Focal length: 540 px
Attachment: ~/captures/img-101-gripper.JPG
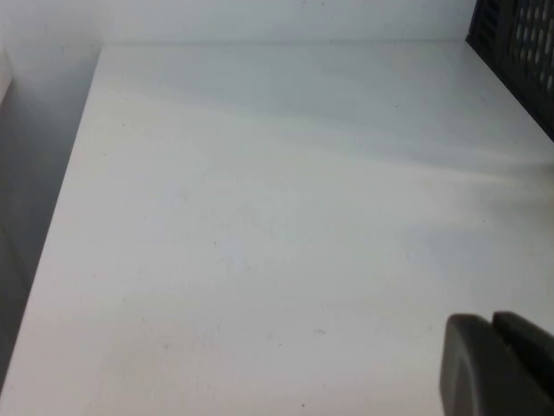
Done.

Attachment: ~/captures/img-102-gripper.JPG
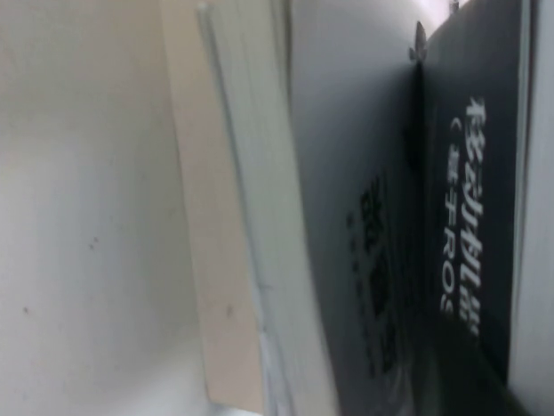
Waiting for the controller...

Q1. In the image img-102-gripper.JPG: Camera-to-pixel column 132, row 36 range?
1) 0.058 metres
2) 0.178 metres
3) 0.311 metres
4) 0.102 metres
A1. 2

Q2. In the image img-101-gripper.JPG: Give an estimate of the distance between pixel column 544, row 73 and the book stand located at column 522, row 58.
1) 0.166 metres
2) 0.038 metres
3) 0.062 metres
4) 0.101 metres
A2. 2

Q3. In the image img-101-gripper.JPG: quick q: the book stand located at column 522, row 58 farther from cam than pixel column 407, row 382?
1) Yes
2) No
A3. 1

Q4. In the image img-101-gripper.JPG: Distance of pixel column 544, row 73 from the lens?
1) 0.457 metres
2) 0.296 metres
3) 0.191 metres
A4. 1

